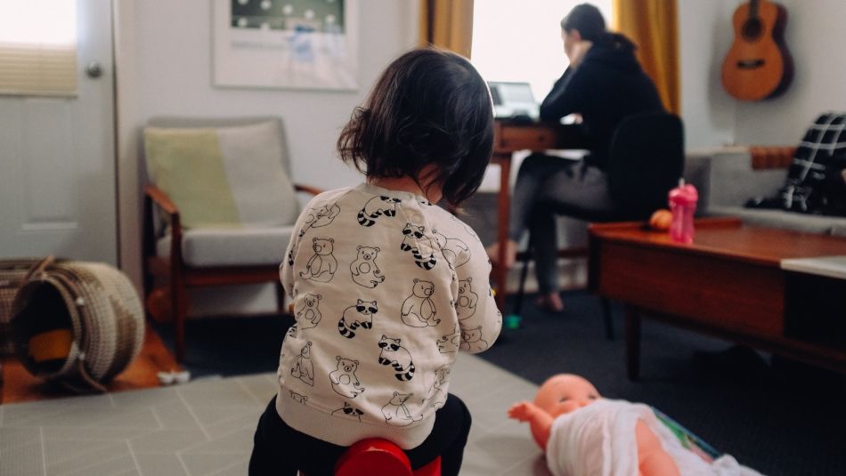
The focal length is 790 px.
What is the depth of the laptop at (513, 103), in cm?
341.4
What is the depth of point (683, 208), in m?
2.217
